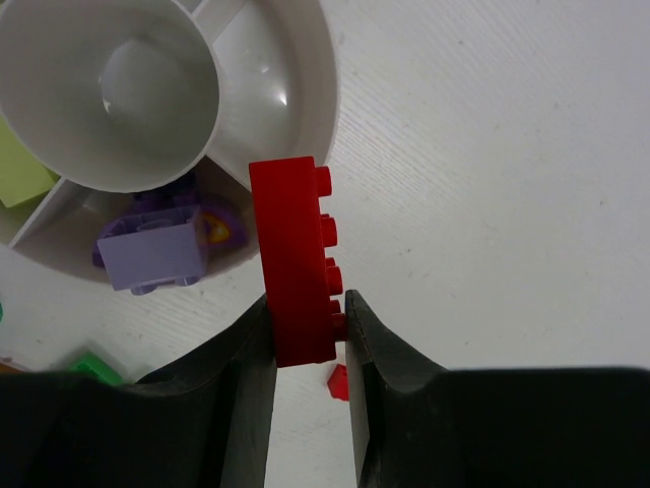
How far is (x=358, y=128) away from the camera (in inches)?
9.98

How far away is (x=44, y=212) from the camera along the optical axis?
0.149 meters

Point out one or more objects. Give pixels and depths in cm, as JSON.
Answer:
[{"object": "red lego", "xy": [296, 259], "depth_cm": 12.0}, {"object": "empty wedge", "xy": [266, 97], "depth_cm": 23.3}]

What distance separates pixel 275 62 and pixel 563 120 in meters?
0.207

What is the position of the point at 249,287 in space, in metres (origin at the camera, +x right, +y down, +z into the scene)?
(-0.052, 0.027, 0.270)

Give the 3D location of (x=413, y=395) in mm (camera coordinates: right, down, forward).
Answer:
(9, 15, 42)

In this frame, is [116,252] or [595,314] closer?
[116,252]

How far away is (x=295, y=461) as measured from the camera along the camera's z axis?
12.91 inches

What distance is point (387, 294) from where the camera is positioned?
0.297 metres

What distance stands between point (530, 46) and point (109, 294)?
31.6 centimetres

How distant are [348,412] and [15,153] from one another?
0.914ft

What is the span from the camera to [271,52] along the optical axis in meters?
0.225

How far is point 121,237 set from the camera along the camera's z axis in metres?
0.132

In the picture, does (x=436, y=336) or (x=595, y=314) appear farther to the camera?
(x=595, y=314)

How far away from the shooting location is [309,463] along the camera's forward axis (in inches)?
13.08

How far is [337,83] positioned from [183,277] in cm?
9.2

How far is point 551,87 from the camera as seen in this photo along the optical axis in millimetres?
274

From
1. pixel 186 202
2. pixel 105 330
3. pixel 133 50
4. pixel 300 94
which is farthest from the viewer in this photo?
pixel 105 330
